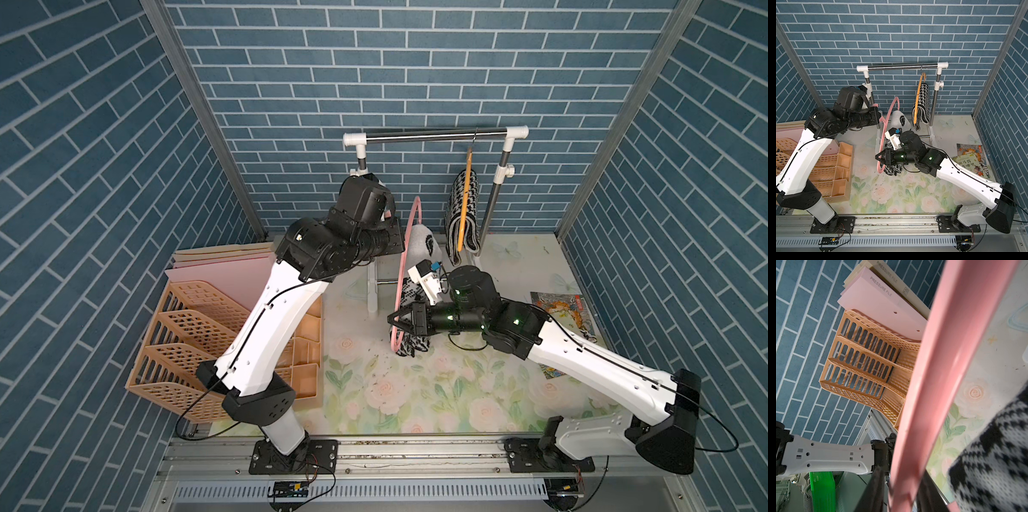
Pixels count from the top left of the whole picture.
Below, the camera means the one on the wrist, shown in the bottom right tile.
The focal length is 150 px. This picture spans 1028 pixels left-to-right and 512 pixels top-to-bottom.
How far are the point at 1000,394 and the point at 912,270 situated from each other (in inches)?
20.67

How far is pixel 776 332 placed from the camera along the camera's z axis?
1.393 ft

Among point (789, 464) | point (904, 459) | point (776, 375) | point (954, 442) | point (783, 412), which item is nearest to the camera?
point (904, 459)

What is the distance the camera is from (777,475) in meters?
0.227

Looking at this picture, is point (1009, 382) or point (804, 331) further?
point (804, 331)

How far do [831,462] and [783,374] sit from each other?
357 mm

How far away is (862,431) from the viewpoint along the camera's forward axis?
70.2 centimetres

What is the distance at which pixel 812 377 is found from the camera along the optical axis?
0.521m

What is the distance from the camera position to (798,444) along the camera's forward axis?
0.258 metres

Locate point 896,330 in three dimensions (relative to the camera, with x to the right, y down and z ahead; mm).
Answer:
(-19, -170, 480)

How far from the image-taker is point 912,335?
47.5 centimetres

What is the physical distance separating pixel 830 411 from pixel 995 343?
614 mm

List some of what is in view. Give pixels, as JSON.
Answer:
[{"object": "pink bar", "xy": [945, 368]}]

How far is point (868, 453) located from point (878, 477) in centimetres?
31.1

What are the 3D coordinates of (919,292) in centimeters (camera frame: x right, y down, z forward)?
(7.3, -36.2, 62.0)

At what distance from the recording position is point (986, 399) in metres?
0.347

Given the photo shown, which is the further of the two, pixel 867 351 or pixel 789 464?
pixel 867 351

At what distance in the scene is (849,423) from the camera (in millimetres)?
674
